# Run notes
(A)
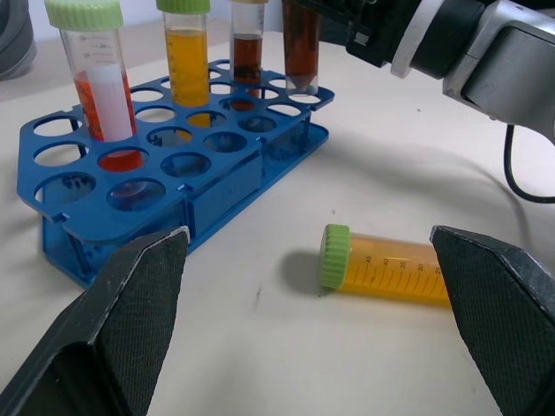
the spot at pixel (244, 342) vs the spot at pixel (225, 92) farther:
The spot at pixel (225, 92)
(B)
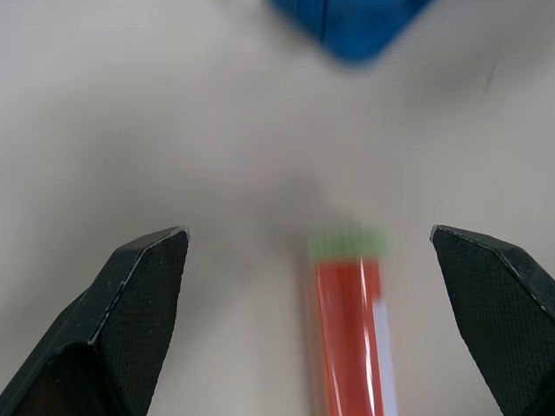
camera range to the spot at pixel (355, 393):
0.137 m
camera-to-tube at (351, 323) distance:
0.141 m
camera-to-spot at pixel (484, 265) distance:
0.076 m
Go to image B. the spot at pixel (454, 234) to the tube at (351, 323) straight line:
0.068 m
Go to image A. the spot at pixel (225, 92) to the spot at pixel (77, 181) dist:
0.171 m
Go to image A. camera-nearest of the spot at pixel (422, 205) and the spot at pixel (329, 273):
The spot at pixel (329, 273)
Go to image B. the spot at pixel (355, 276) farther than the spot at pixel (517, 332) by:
0.078 m
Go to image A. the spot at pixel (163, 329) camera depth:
0.080 m
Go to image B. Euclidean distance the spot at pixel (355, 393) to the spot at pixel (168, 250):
0.101 m
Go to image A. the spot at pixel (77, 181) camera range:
0.195 m
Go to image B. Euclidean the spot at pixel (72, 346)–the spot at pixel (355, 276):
0.110 m
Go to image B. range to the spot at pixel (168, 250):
0.084 m
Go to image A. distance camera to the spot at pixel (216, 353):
0.159 m
